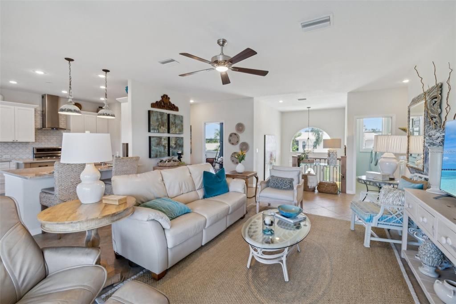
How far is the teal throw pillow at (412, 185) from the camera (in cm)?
274.6
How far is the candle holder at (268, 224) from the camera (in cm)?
226.4
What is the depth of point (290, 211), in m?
2.568
